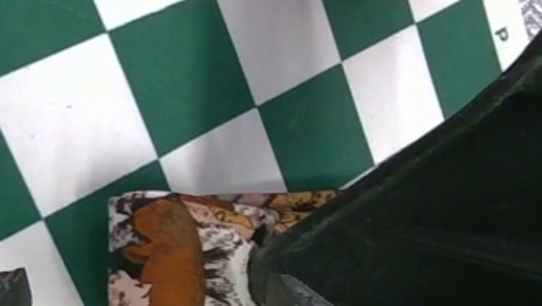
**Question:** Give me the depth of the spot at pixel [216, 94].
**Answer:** about 0.199 m

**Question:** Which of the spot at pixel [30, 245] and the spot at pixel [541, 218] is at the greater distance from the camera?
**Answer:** the spot at pixel [30, 245]

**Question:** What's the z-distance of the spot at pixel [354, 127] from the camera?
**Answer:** about 0.232 m

